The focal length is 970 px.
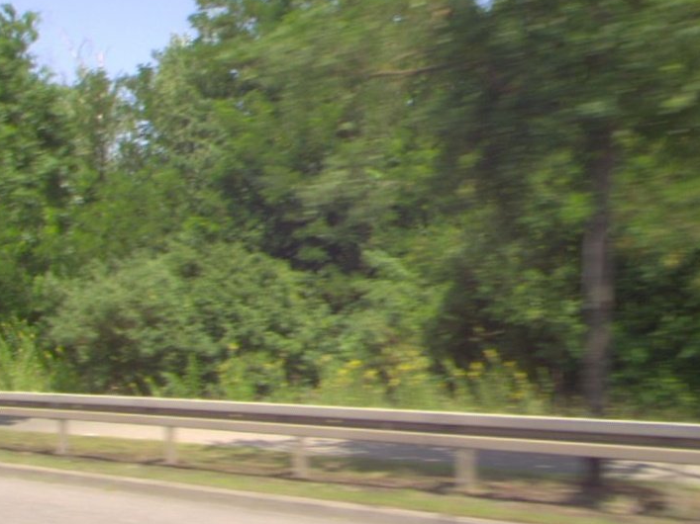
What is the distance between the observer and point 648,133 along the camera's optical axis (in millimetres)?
8870

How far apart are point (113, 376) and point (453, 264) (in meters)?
8.31

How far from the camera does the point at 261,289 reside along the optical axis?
1981cm

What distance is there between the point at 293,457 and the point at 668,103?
6139mm

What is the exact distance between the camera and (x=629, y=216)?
40.8 feet

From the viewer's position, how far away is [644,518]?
7646 millimetres

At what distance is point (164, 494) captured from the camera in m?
9.89

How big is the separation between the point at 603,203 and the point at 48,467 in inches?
276

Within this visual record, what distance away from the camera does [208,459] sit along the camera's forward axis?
1172 cm

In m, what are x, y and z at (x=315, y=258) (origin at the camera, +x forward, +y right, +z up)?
(20.34, -0.71, 0.05)

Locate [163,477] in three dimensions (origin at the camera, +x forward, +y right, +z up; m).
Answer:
(10.34, -2.00, -2.23)

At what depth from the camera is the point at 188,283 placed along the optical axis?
20617 millimetres

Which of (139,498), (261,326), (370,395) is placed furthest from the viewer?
(261,326)

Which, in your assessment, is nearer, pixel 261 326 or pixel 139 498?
pixel 139 498

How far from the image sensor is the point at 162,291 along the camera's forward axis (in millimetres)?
19071

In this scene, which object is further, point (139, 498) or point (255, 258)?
point (255, 258)

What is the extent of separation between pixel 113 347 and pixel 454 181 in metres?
12.6

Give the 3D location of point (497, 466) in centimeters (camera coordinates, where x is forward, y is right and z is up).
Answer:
(1071, 165, -219)

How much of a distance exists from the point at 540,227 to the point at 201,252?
8.78 metres

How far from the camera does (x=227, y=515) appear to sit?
28.9ft

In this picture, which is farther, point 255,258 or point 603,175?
point 255,258

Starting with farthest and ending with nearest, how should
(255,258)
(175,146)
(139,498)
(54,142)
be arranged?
(175,146) → (255,258) → (54,142) → (139,498)

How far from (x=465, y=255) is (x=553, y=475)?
6953 millimetres
